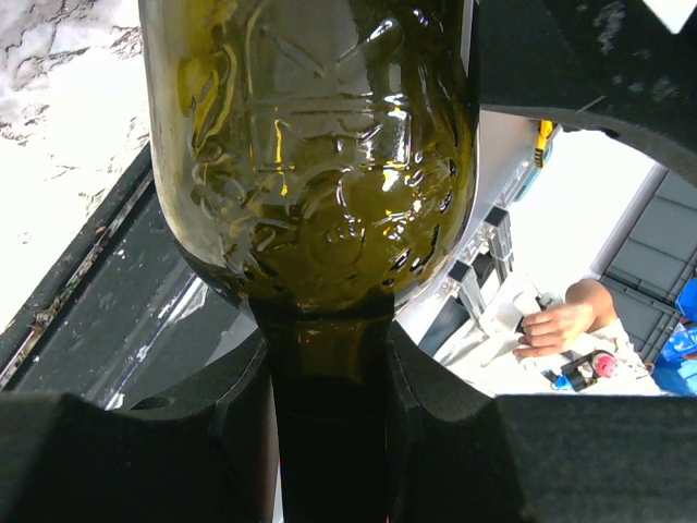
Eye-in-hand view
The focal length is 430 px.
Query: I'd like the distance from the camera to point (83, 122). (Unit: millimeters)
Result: It's 198 millimeters away.
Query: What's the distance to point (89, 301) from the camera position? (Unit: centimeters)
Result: Somewhere near 24.5 centimeters.
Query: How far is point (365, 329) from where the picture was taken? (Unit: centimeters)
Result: About 9.4 centimeters from the camera.
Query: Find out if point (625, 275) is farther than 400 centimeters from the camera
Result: Nope.
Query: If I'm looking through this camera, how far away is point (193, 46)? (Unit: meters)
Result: Roughly 0.070 meters from the viewpoint.
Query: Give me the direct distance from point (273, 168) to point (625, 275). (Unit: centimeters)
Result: Roughly 229.7 centimeters.
